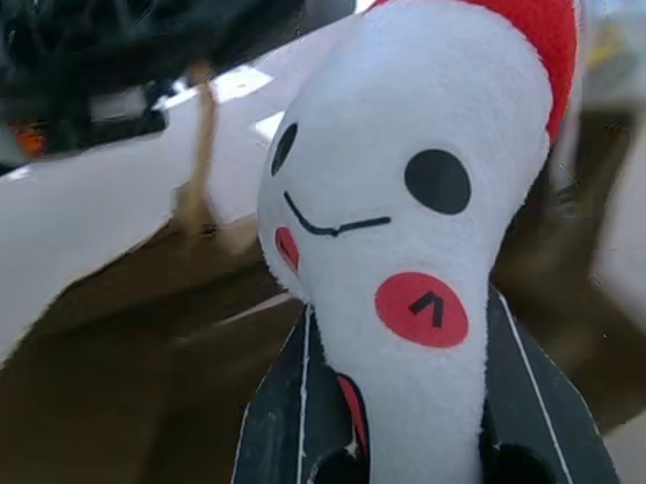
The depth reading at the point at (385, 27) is 8.5 centimetres.
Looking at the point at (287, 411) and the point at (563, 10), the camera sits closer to the point at (287, 411).
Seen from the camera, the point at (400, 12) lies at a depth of 8.6 centimetres.
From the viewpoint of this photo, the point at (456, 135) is 7.3 centimetres away.
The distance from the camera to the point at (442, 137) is 7.2 centimetres.
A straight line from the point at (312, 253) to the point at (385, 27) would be 3.9 centimetres long.
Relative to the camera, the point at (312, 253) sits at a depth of 7.6 centimetres.
